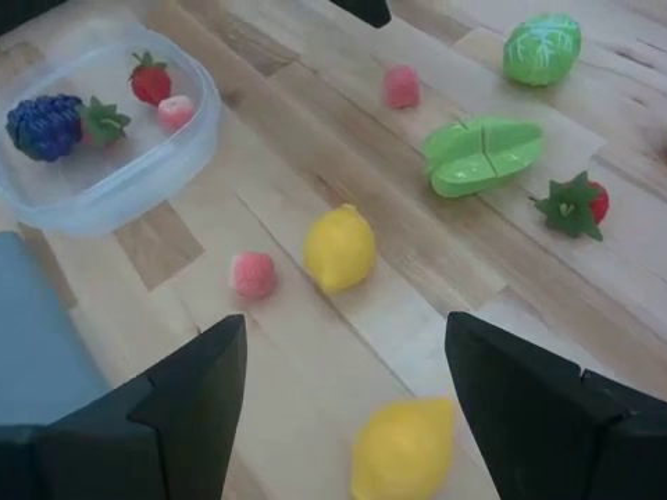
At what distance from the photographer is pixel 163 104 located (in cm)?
34.7

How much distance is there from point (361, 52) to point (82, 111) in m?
0.234

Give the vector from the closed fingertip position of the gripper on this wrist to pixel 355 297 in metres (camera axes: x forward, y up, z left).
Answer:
(0.171, -0.010, -0.009)

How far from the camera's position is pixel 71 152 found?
1.188 ft

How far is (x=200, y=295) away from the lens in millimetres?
292

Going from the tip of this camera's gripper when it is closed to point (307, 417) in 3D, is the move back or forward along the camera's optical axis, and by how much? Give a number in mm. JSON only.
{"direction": "forward", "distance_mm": 139}

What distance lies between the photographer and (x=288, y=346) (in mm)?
269

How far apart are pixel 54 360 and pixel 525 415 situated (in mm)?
279

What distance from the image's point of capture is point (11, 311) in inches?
11.06

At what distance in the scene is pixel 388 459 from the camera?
0.203m

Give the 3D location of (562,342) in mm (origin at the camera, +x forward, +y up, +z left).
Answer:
(256, -51, -125)

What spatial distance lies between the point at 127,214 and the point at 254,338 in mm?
135

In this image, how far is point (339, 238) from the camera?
0.852ft

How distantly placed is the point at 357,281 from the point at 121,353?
15.5 centimetres

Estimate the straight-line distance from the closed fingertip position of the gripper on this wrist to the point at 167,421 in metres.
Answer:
0.057

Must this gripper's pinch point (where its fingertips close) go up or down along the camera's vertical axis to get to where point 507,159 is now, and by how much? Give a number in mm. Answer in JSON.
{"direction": "up", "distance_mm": 75}

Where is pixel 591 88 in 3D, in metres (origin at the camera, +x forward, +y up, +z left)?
(0.346, 0.120, -0.190)

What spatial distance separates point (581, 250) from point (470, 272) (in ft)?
0.223

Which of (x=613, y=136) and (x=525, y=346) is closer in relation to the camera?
(x=525, y=346)

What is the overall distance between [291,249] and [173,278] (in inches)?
3.25

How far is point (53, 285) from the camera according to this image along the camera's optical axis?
30.6cm

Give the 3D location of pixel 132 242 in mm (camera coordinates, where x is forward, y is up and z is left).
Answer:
(319, 5, 146)

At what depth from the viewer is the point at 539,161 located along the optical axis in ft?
1.043

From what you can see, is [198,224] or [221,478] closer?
[221,478]

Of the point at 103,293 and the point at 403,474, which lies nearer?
the point at 403,474

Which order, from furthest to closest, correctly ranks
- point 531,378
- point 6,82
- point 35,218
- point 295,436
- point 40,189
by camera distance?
point 6,82 > point 40,189 > point 35,218 > point 295,436 > point 531,378

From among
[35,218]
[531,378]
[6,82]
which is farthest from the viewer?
[6,82]
